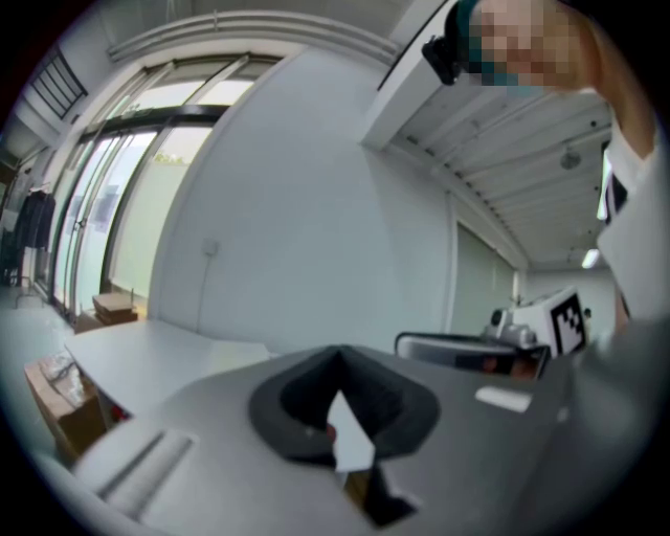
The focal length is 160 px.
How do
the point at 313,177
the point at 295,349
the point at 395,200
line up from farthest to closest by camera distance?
the point at 395,200 → the point at 313,177 → the point at 295,349

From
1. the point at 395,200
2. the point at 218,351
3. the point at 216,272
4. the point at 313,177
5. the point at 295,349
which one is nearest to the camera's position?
the point at 218,351

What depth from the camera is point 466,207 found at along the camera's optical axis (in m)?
1.62

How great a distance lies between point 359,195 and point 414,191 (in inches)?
24.50

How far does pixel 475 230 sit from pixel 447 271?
45.14 inches

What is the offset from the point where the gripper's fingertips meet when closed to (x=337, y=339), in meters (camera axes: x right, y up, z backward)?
(0.005, -0.421, -0.862)

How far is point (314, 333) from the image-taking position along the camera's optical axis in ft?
3.05

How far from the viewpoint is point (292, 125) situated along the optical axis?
990 mm

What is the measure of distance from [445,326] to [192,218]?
2.19m

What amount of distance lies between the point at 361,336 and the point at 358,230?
29.02 inches

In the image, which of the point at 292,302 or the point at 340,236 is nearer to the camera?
the point at 292,302

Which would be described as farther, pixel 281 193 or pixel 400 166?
pixel 400 166

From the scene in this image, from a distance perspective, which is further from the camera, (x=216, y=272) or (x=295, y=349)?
(x=295, y=349)

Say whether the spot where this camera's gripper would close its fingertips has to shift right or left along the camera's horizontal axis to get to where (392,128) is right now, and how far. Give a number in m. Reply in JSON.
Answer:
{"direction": "right", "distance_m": 0.426}

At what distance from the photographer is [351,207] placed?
3.544 ft

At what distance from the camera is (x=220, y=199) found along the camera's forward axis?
813 millimetres

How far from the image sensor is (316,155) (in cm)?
103.0

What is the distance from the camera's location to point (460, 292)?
1687 millimetres

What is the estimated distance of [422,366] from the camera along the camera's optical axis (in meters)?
0.06

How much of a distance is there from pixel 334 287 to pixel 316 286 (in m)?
0.12

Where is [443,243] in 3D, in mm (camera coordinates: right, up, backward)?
(1074, 236, -1388)

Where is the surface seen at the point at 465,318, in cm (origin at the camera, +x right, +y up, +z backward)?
(174.1, -69.7, -171.2)

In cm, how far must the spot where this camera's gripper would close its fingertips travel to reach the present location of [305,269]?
86.1

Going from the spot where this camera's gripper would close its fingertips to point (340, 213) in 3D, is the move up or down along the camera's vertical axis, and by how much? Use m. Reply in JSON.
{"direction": "up", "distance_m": 0.425}

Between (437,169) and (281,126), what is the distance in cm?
148.9

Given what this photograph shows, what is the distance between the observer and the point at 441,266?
1.35 m

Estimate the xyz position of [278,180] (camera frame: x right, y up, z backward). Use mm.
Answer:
(-374, 572, -934)
